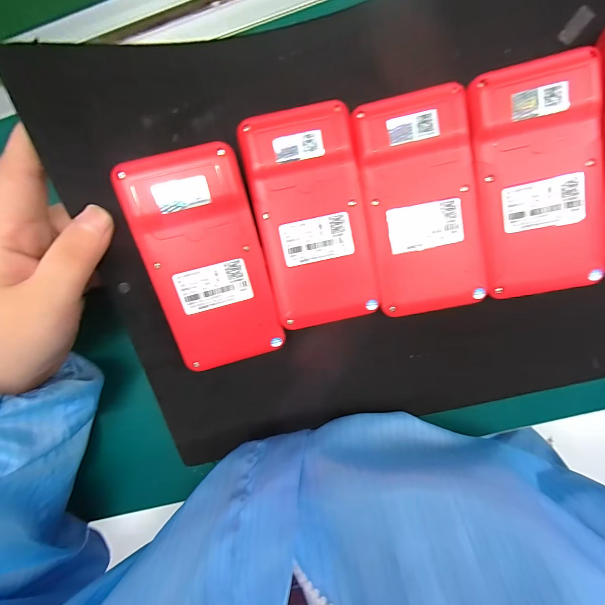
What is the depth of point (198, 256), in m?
0.163
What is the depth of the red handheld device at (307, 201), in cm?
18.3
